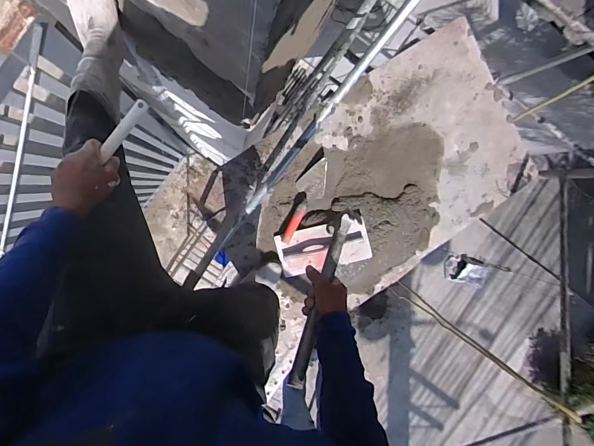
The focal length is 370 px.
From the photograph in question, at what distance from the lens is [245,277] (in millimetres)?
1318

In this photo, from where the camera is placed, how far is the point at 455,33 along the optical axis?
1311 mm

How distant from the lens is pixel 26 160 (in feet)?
4.11

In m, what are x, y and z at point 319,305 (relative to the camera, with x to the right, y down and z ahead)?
(0.037, 0.143, 0.655)

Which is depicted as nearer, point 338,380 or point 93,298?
point 93,298

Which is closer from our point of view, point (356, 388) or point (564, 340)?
point (356, 388)

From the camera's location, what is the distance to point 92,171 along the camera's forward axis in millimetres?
518

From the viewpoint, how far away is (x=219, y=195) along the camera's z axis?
1.29 m

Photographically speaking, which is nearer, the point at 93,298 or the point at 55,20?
the point at 93,298

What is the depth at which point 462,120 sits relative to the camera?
54.72 inches

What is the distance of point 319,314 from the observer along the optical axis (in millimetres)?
652

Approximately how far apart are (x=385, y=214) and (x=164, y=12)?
3.220ft

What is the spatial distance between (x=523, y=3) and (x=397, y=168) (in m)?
1.15

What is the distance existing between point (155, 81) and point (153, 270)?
100.0 centimetres

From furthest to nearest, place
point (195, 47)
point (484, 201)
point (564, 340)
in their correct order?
point (484, 201), point (564, 340), point (195, 47)

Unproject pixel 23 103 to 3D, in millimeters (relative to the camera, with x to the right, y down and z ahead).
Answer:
(-868, -380, 1080)

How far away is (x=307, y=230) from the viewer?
1292mm

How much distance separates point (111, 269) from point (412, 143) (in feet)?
3.75

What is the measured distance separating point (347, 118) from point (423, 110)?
280 mm

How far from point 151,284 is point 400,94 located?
1101 mm

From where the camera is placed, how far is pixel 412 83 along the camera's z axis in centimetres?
134.1

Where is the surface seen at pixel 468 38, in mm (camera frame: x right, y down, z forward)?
(588, -637, 1317)

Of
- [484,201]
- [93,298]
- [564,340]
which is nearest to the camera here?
[93,298]
